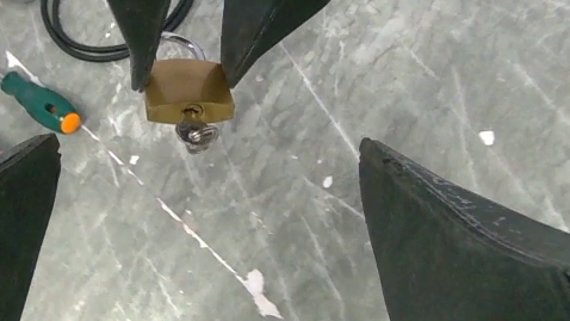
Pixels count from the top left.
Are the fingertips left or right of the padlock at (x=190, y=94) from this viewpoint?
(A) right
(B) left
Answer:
(A) right
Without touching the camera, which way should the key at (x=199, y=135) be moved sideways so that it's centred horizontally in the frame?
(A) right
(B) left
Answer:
(A) right
